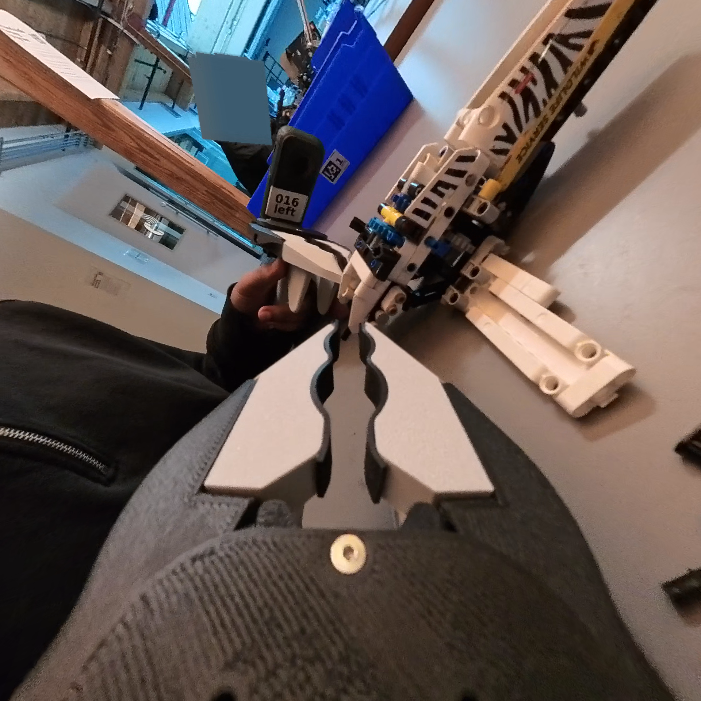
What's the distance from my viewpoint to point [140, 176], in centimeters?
451.1 cm
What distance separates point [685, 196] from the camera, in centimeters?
10.9 cm
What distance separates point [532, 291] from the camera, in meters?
0.128 m
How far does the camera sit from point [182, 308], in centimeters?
393.7 cm
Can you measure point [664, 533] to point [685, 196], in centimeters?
11.7 cm
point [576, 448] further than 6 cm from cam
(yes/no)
yes
